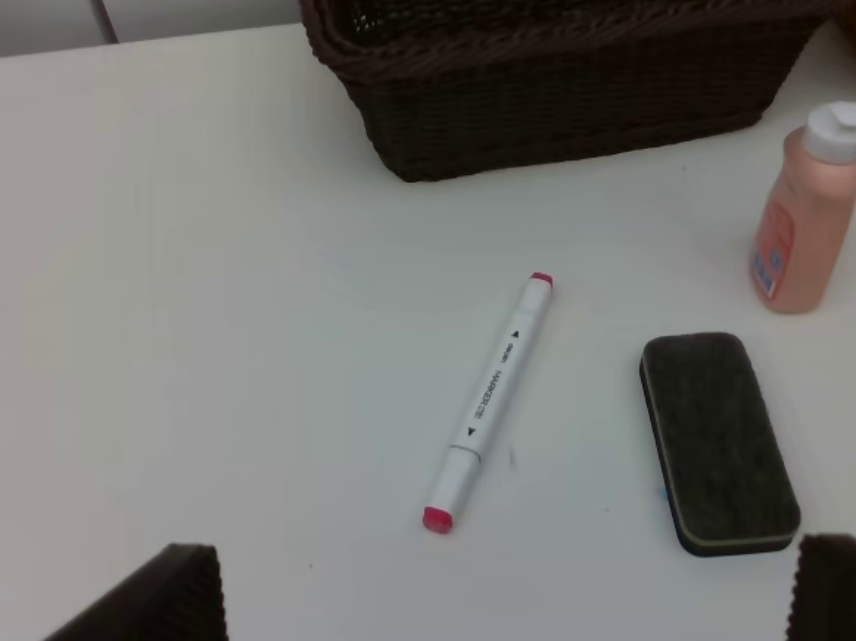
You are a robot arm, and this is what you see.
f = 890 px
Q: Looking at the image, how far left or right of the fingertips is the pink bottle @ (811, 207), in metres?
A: It comes to 0.155m right.
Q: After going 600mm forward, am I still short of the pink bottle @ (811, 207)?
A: No.
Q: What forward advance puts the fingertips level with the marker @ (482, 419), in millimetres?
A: Around 292mm forward.
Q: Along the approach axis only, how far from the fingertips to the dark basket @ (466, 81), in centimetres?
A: Around 40.1cm to go.
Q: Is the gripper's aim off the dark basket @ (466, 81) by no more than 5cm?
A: Yes.
